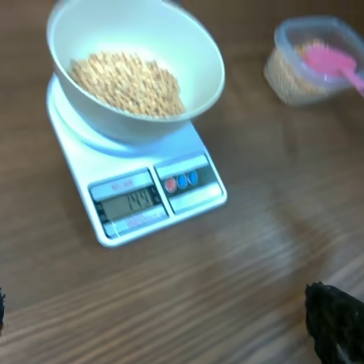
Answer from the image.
- how much do we shift the wrist sideways to center the fingers on the bowl at column 143, row 125
In meters, please. Count left as positive.
= 0.016
- Along the tool's pointing axis, how far past the tip is the bowl at column 143, row 125? In meters, please.
= 0.197
